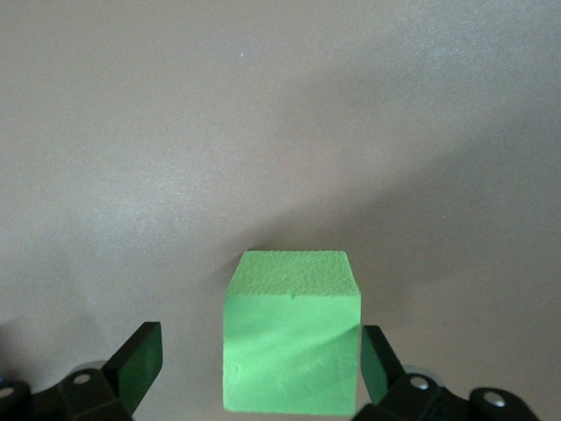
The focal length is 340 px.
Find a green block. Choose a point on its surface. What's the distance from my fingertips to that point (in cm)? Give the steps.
Where the fingertips would meet: at (261, 342), depth ≈ 16.4 cm
Green block: at (293, 303), depth ≈ 14.4 cm
Ahead = object depth − fingertip depth = 14.4 − 16.4 = -2.0 cm
Right of the fingertips ≈ 1.5 cm
Down from the fingertips ≈ -2.5 cm
Straight-line distance = √(ahead² + right² + down²) = √((-2.0)² + 1.5² + (-2.5)²) = 3.5 cm
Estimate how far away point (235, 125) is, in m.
0.19
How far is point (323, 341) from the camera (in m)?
0.15
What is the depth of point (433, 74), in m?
0.18
